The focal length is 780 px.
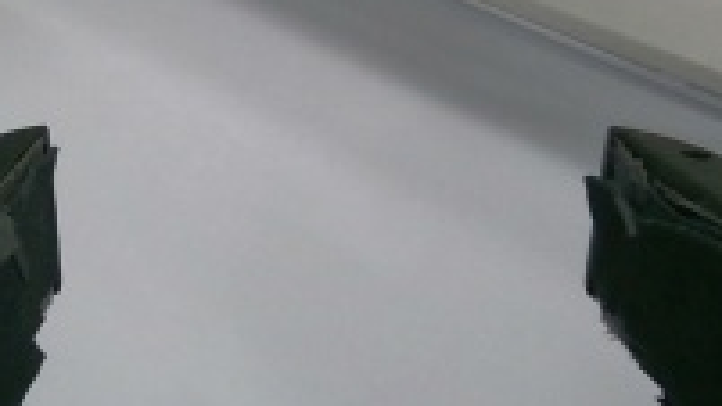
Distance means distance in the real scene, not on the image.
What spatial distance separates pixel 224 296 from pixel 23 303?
0.163 meters

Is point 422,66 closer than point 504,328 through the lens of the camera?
No

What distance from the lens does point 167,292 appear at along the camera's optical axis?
24.8 centimetres

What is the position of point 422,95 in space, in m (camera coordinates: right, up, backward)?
(0.021, 0.040, -0.287)

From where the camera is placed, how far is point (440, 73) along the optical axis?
0.292m

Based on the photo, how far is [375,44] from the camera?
0.303 meters

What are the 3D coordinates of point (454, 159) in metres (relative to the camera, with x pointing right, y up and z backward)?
(0.030, 0.015, -0.269)

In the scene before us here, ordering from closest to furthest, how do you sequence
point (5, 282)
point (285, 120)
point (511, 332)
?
point (5, 282) → point (511, 332) → point (285, 120)

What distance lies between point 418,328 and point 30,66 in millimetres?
196

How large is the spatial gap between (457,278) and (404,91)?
0.078 metres

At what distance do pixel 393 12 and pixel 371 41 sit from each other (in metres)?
0.017

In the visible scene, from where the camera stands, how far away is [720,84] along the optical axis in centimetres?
26.4

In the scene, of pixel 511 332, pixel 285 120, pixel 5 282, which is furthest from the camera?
pixel 285 120

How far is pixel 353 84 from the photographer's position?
292mm

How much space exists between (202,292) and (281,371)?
3.7 centimetres

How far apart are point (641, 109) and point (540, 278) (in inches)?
2.96

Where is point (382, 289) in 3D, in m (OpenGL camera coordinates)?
(0.006, -0.026, -0.244)

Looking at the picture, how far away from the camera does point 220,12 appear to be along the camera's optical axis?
32.1 cm

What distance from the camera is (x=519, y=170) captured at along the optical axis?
26.5 centimetres

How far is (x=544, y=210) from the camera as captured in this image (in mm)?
256

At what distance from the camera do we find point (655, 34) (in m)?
0.273

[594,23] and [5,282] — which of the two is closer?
[5,282]
